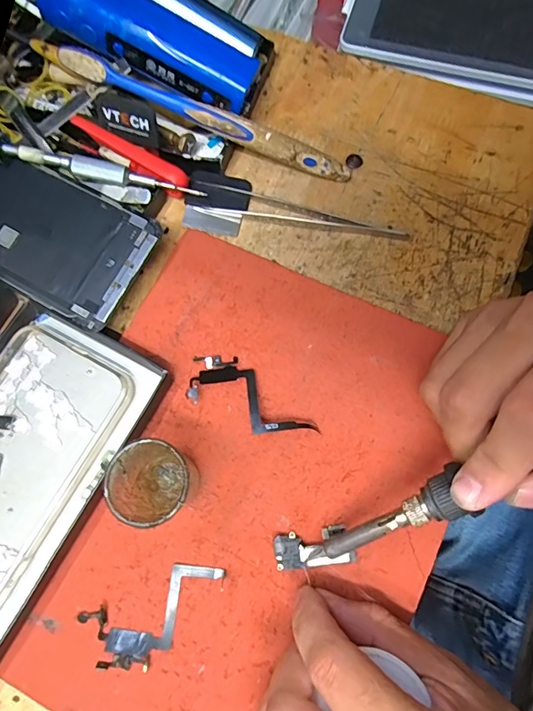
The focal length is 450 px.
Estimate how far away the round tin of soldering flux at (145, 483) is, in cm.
21.7
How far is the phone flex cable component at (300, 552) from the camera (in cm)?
22.6
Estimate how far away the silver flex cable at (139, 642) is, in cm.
22.1
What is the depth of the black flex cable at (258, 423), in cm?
24.5
